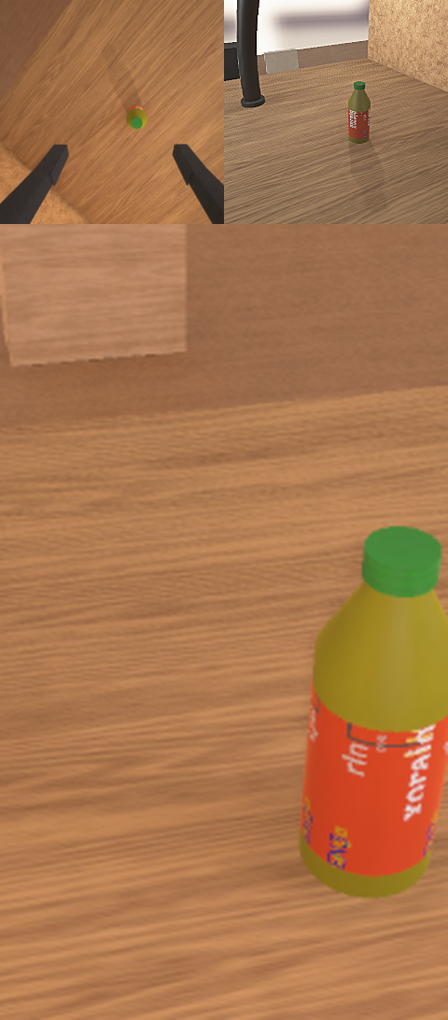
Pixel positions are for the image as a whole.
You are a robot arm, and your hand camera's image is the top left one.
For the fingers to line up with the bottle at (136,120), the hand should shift 4 centimetres to the right.
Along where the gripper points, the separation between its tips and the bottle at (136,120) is 23 centimetres.
